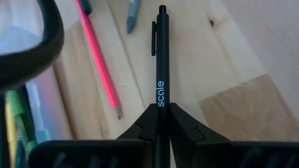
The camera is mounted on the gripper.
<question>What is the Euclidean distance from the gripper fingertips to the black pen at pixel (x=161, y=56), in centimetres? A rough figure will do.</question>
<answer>around 4 cm</answer>
